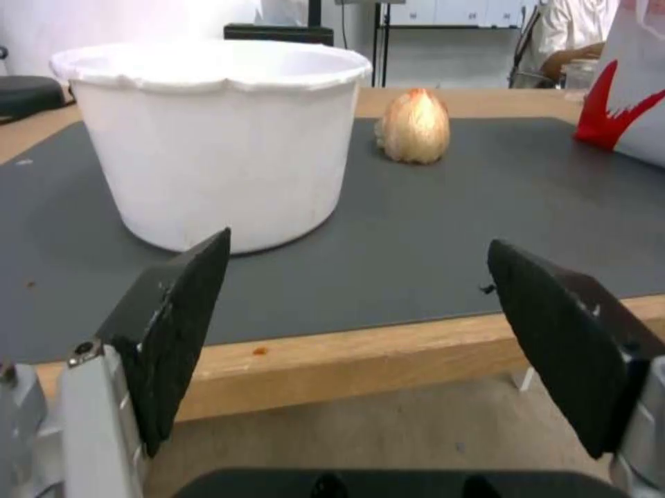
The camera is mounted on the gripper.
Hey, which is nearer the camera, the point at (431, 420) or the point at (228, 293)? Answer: the point at (228, 293)
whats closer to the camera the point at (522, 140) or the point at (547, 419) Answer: the point at (522, 140)
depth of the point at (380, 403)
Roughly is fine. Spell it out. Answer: forty-five inches
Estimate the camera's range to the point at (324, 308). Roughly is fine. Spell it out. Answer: nine inches
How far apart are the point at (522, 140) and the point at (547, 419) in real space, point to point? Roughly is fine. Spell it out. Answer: thirty-seven inches
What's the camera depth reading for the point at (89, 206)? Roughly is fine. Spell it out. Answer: twelve inches
